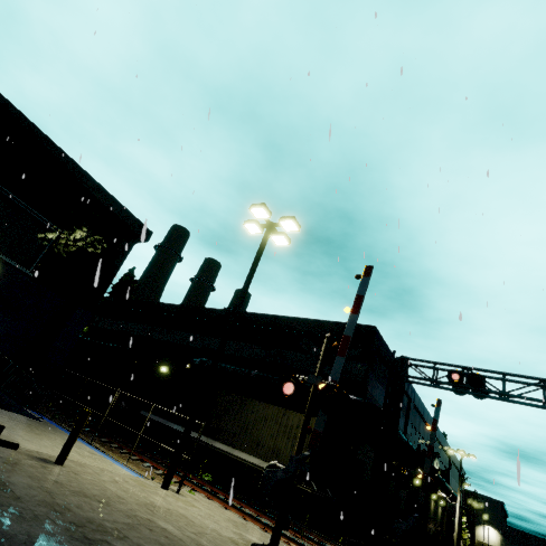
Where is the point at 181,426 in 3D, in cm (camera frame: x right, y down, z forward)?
(-504, 830, 1934)

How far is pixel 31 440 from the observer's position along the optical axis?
9.50 m

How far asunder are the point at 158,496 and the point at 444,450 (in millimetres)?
42162

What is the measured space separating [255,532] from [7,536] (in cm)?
805

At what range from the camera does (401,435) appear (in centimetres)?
2292

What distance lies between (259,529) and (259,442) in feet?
20.8

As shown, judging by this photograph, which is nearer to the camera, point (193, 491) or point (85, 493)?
point (85, 493)

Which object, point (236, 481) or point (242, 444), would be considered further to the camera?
point (236, 481)

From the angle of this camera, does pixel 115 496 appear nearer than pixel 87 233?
Yes

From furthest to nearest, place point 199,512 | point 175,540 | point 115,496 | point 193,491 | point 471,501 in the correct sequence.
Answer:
point 471,501 > point 193,491 > point 199,512 > point 115,496 > point 175,540

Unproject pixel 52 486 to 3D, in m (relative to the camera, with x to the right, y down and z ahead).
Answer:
(-3.88, 3.71, 6.06)

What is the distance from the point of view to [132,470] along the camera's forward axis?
12115 millimetres

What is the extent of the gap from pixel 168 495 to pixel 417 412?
2796 centimetres

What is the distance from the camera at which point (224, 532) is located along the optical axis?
8464 mm

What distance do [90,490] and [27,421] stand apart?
7.57 meters

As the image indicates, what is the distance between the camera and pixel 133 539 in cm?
534

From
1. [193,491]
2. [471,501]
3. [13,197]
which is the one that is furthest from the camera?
[471,501]

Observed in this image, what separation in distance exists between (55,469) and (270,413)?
454 inches

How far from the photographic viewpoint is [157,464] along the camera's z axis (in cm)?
1381

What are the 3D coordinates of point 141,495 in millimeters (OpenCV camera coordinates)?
(-3142, 5221, 8392)

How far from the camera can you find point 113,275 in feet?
62.8

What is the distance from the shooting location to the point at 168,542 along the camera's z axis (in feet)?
19.6

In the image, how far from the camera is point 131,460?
1384cm
